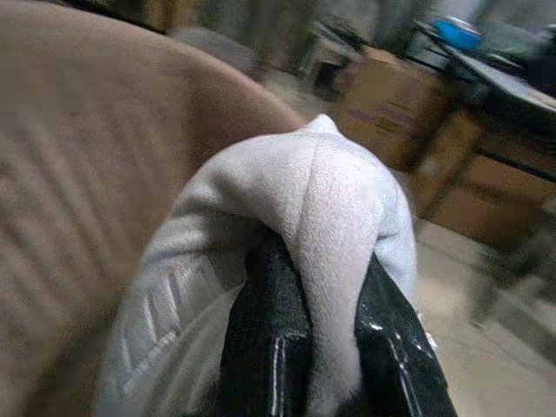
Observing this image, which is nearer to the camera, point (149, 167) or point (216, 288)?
point (216, 288)

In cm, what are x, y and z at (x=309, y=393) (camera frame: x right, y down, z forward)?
(0.5, 3.1, 5.9)

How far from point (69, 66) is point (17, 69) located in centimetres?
6.1

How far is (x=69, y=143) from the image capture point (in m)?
0.43

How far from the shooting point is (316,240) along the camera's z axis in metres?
0.07

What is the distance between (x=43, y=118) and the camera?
16.11 inches

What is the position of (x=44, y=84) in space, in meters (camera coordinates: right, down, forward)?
(-0.274, -0.145, 0.417)

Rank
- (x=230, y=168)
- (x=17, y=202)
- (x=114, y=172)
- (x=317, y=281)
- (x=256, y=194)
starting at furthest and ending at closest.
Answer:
(x=114, y=172) > (x=17, y=202) > (x=230, y=168) > (x=256, y=194) > (x=317, y=281)

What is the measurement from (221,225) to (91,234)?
0.42 metres

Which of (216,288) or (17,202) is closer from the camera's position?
(216,288)

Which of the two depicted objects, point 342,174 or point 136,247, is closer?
point 342,174

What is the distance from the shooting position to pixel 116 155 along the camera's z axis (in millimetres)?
487

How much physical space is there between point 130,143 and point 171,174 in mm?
85

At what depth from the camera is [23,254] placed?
38.4 centimetres

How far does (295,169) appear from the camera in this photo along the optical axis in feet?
0.26

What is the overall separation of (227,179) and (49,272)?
406 millimetres

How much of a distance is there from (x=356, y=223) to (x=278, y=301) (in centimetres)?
2.1

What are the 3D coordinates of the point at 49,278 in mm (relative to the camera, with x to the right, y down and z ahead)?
(-267, 81, 414)

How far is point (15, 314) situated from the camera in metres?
0.38

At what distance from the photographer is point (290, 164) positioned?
81 millimetres

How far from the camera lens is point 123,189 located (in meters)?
0.50

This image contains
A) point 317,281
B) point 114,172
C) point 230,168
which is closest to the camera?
point 317,281

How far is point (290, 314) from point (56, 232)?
17.48 inches
